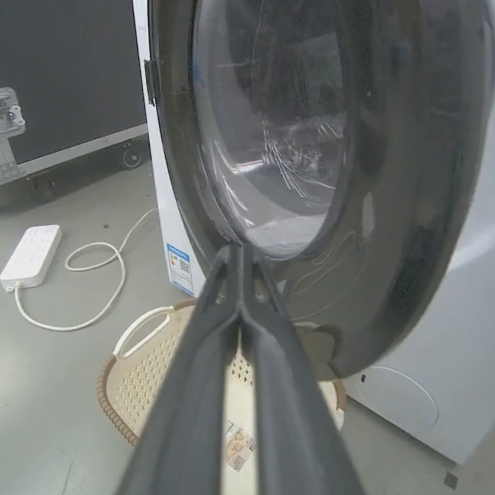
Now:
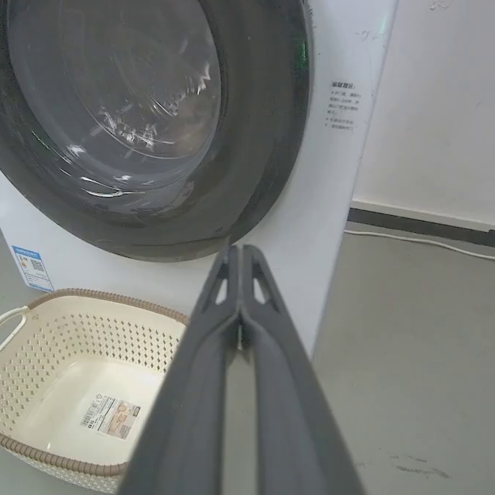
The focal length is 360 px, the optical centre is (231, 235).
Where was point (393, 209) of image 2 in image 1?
out of view
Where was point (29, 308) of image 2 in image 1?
[174, 309]
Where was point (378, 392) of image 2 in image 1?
out of view
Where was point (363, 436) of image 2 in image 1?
out of view
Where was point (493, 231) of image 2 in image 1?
out of view
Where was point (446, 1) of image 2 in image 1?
out of view
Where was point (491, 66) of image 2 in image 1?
out of view
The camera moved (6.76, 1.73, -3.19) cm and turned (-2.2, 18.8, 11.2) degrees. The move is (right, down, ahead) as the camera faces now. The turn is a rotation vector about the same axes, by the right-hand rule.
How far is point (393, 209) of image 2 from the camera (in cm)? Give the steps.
Match in image 1: out of view, so can't triangulate
Depth by eye: about 98.6 cm
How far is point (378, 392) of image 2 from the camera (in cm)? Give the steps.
Match in image 1: out of view, so can't triangulate
Depth by eye: about 63.0 cm
